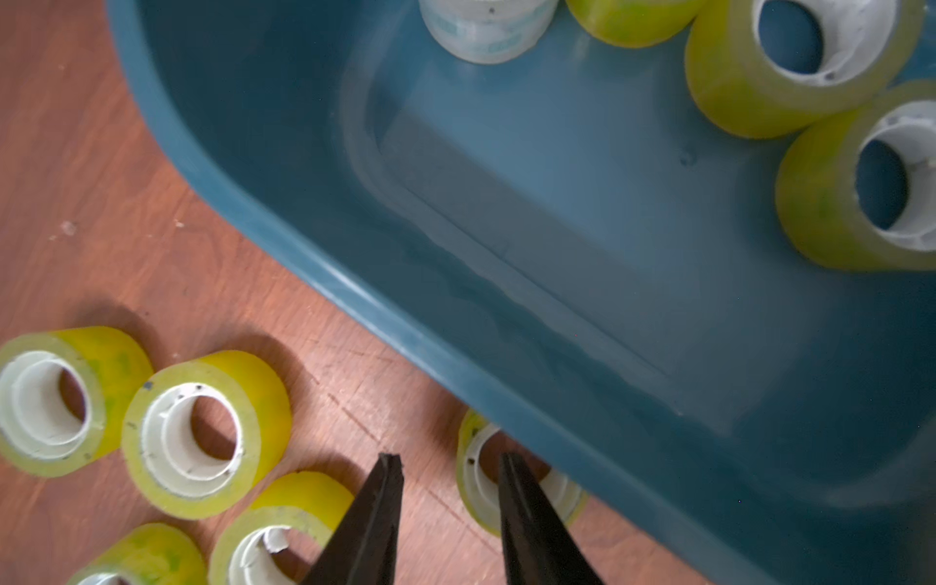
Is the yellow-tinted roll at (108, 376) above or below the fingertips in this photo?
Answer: above
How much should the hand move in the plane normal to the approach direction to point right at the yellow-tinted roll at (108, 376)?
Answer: left 0.119 m, up 0.014 m
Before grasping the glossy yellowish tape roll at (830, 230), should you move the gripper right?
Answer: yep
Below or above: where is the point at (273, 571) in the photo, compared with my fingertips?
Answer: below
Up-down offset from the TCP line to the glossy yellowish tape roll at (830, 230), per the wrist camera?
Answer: up 0.060 m
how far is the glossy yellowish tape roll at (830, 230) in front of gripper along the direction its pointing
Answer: roughly 0.029 m
